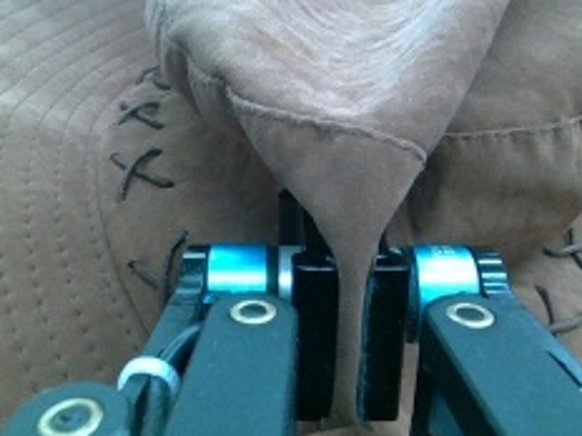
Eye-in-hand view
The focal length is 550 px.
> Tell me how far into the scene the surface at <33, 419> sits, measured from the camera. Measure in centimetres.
5.7 cm
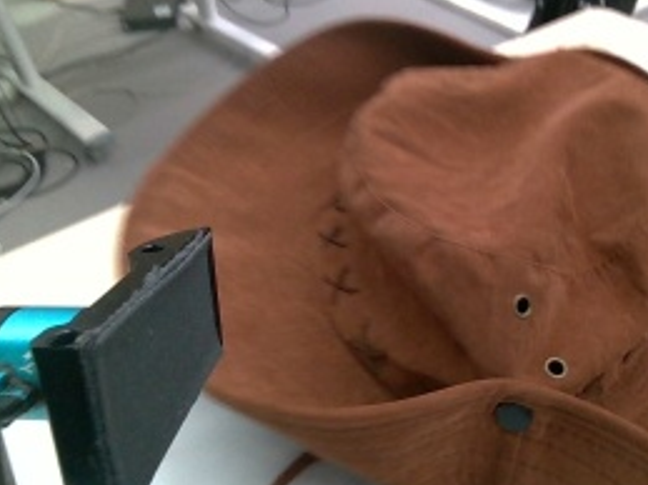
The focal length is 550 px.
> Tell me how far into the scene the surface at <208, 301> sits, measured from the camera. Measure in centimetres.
9.9 cm
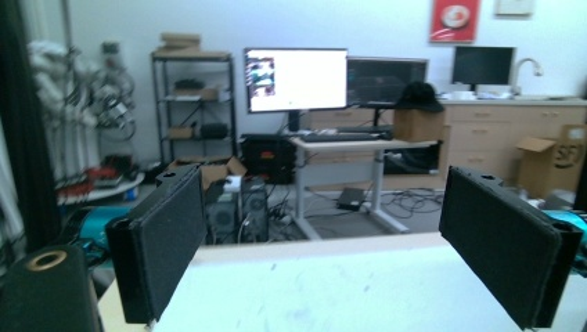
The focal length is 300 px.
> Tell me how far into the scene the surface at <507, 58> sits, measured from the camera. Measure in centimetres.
317.4 cm
